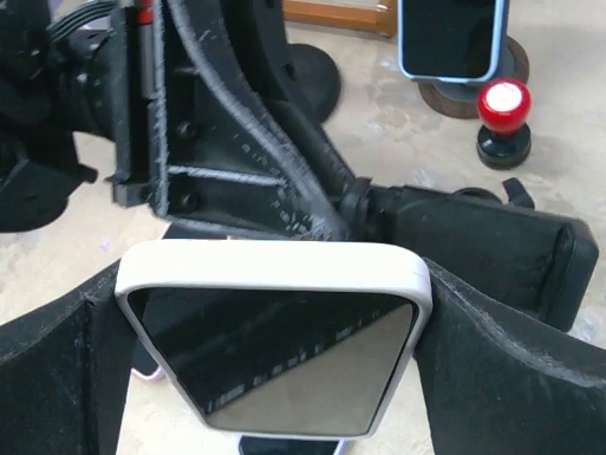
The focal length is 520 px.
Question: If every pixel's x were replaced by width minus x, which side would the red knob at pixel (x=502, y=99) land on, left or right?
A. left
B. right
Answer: A

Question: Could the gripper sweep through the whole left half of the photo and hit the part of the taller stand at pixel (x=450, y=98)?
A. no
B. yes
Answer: A

